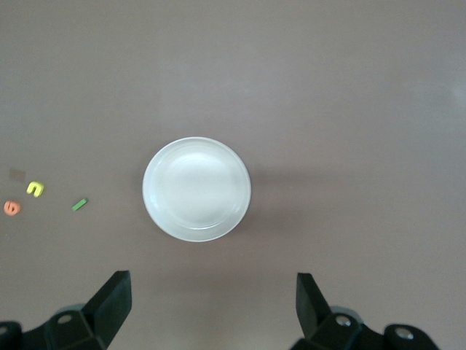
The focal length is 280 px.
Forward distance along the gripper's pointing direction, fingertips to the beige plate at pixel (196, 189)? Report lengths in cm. 37.7 centimetres
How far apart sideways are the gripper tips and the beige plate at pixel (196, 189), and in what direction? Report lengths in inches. 2.3 inches to the left
